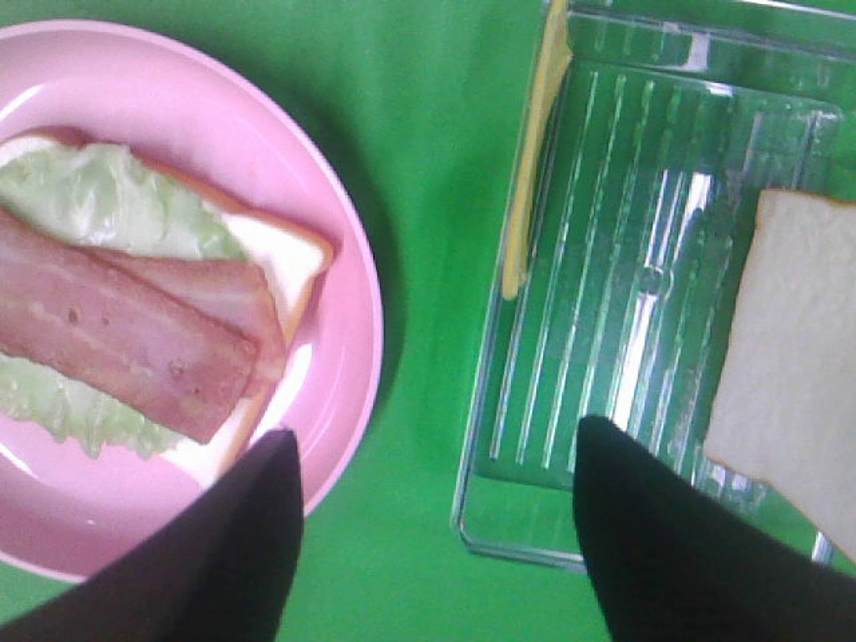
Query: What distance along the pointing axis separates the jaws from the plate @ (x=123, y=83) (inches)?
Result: 6.6 in
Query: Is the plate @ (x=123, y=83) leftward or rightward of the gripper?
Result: left
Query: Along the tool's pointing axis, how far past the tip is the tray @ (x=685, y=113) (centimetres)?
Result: 17.0 cm
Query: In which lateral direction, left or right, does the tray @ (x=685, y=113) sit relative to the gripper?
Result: right
